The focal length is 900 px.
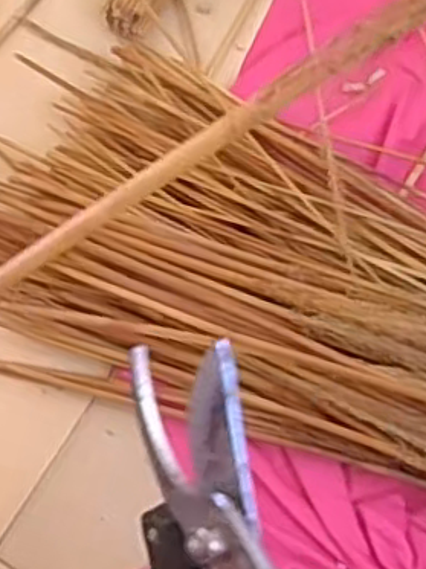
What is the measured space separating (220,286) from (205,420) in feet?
1.52

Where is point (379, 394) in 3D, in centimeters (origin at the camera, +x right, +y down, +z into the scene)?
(12.8, 8.4, 71.3)

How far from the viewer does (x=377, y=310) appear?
715mm

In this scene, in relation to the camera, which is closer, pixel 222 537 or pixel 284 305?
pixel 222 537

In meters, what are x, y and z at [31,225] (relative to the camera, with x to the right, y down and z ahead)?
(-0.159, -0.052, 0.776)

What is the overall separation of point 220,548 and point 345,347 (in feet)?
1.49

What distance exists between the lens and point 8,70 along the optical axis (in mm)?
878

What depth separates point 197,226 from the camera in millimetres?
791

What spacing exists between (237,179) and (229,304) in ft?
0.40

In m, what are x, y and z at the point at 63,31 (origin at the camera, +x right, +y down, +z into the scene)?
(-0.151, -0.257, 0.891)

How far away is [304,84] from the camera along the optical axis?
1.048ft

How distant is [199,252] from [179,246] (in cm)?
1.8

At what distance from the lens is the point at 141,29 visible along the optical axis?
87.5 centimetres

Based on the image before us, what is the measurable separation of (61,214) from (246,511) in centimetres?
53.0

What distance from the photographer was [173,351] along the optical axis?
76.1cm

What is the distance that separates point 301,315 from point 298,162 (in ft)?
0.47

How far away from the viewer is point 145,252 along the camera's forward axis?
76.1 cm

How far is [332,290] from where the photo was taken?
28.55 inches

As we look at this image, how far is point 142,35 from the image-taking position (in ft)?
2.88
